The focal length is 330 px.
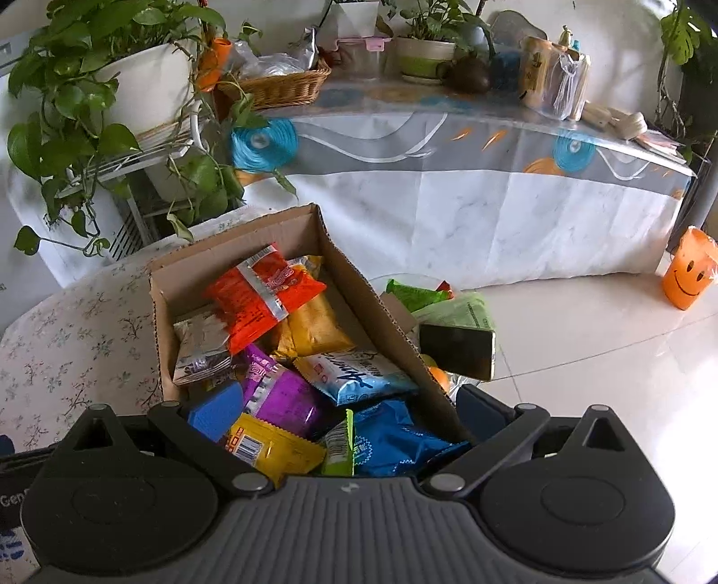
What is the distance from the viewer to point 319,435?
0.734ft

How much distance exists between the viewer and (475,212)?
1.964 feet

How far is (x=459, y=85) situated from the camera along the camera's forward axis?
0.562m

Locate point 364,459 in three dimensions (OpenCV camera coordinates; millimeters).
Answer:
(9, 92, 185)

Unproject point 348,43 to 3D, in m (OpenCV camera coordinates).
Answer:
(-0.002, -0.542, 0.532)

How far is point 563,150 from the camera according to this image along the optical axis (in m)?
0.492

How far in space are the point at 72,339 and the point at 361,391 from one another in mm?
412

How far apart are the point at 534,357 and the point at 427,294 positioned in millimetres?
305

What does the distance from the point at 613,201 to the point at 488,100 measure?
0.394m

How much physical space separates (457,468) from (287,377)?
0.651 feet

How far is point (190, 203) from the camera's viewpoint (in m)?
0.424

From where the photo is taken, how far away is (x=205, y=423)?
0.310ft

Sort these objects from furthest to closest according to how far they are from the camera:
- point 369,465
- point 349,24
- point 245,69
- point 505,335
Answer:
point 505,335 → point 349,24 → point 245,69 → point 369,465

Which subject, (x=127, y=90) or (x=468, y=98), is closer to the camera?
(x=127, y=90)

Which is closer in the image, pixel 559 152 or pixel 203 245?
pixel 203 245

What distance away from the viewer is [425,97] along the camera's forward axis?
0.515 meters

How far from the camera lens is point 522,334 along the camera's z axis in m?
0.682

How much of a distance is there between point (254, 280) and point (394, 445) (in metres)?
0.179

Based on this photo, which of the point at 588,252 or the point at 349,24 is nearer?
the point at 349,24

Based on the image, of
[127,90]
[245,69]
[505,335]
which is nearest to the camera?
[127,90]

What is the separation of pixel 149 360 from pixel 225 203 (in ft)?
0.836

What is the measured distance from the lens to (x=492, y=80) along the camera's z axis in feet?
1.848

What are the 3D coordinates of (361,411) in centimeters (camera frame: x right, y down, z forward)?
(0.8, 7.2, 22.2)
